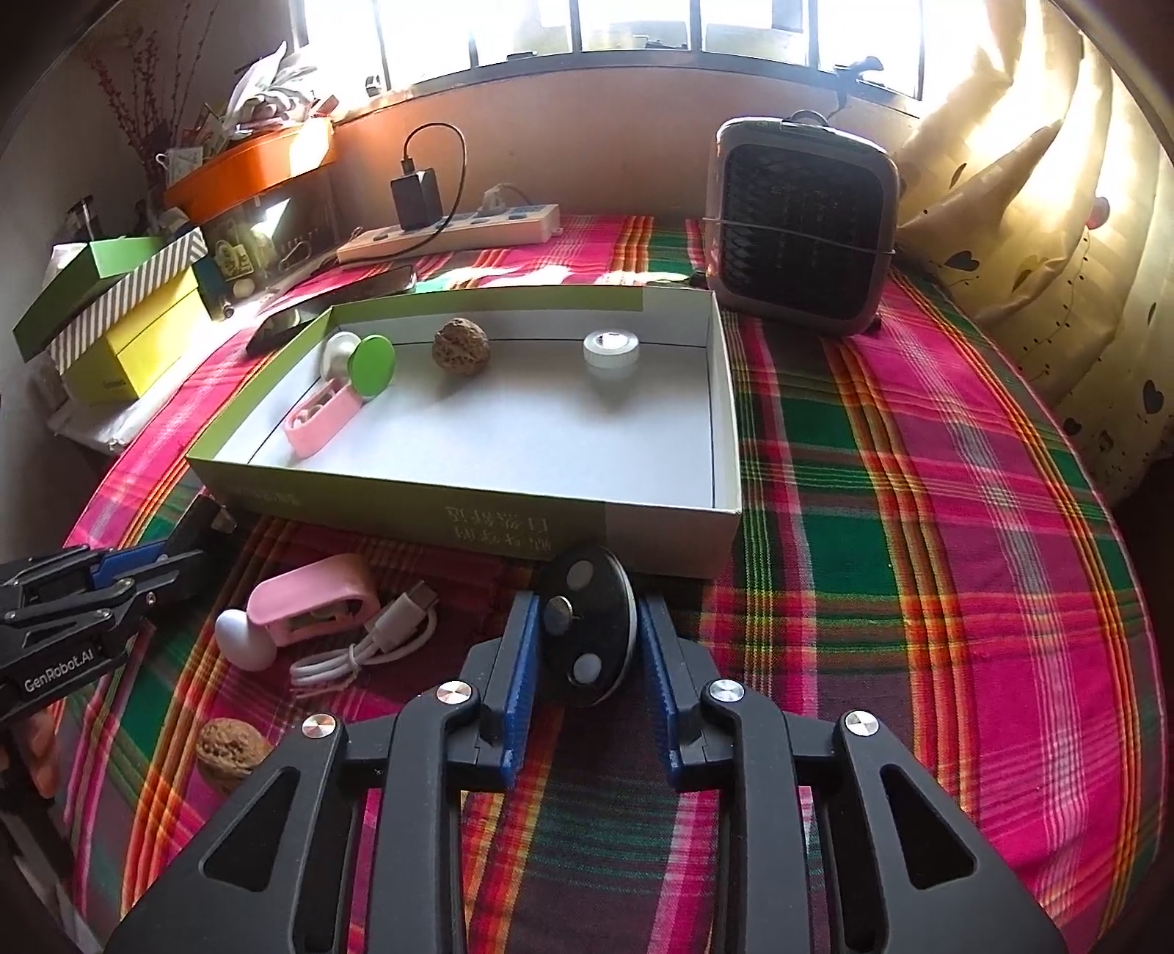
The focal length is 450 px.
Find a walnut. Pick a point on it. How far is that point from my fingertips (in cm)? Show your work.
Where the fingertips would meet: pixel (587, 616), depth ≈ 12.9 cm
Walnut: pixel (458, 346), depth ≈ 21.5 cm
Ahead = object depth − fingertip depth = 21.5 − 12.9 = 8.6 cm
Right of the fingertips ≈ -6.4 cm
Down from the fingertips ≈ -11.1 cm
Distance = √(ahead² + right² + down²) = √(8.6² + (-6.4)² + (-11.1)²) = 15.4 cm
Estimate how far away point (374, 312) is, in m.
0.249
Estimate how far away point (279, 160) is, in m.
0.355
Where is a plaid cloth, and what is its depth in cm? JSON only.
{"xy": [931, 564], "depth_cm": 13.8}
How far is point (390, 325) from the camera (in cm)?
25.4
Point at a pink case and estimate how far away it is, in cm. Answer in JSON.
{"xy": [303, 591], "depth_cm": 12.5}
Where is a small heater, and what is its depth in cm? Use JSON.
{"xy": [800, 203], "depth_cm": 19.5}
